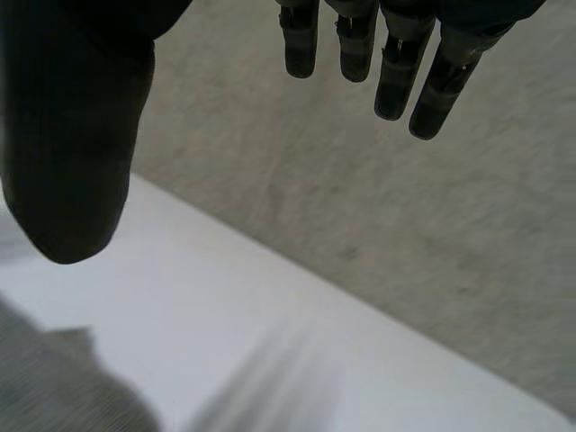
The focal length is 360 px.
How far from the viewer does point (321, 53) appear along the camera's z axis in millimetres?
644

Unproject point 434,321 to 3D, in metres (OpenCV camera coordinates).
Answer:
(0.267, 0.194, 0.630)

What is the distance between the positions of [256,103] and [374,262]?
381mm

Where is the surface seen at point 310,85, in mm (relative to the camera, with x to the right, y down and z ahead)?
(48, -236, 658)

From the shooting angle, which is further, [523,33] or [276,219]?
[276,219]

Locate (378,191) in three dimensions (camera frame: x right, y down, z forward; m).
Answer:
(0.168, -0.039, 0.638)

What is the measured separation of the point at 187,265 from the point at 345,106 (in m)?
0.388

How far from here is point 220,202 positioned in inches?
29.60

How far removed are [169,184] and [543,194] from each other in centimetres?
70.6

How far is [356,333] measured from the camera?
551 millimetres

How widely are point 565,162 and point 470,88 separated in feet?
0.597

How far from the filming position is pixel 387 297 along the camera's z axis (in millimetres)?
654

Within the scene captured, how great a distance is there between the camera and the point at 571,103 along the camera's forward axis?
0.525m

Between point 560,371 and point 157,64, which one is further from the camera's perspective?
point 157,64

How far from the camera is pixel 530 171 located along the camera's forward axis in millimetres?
553

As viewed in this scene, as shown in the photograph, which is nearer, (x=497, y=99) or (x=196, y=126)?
(x=497, y=99)

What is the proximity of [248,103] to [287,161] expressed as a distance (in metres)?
0.140

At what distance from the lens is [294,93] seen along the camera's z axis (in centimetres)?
67.0

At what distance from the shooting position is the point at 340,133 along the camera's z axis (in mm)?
649

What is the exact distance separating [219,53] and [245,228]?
0.358 metres

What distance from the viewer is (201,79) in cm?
73.5
